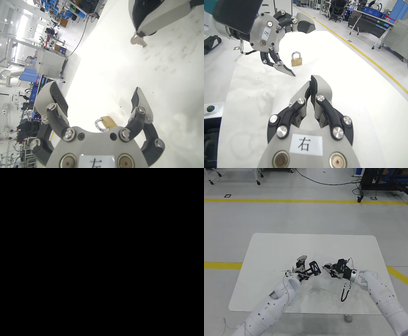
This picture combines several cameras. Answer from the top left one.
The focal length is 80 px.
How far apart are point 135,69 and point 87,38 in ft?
7.405

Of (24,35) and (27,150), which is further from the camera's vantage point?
(24,35)

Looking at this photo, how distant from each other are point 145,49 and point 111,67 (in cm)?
11.0

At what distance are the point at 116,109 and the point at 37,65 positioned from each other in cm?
330.8

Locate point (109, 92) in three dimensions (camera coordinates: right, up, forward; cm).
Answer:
(3.4, -2.7, 25.3)

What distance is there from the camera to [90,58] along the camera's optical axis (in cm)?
37.4

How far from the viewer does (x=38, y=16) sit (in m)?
4.554

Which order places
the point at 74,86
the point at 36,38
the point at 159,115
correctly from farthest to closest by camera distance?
the point at 36,38, the point at 74,86, the point at 159,115

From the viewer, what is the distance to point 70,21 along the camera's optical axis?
391.4 centimetres

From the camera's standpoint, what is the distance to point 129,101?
200mm

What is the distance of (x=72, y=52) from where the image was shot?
2709 mm

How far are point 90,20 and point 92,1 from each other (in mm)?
423

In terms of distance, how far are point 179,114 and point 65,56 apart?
3683 mm

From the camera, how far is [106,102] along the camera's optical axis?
9.97 inches

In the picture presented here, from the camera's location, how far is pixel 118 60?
0.249 metres

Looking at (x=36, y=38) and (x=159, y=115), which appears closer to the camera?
(x=159, y=115)

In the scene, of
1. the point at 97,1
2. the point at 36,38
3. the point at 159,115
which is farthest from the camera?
the point at 36,38

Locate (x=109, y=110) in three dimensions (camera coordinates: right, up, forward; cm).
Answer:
(3.3, -8.2, 23.9)

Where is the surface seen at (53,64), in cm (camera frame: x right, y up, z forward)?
(-171.0, 73.5, 280.2)

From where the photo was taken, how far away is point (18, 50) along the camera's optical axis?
231.0cm

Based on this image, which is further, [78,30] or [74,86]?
[78,30]

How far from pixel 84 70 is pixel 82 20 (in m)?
3.117

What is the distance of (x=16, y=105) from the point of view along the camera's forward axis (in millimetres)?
3150
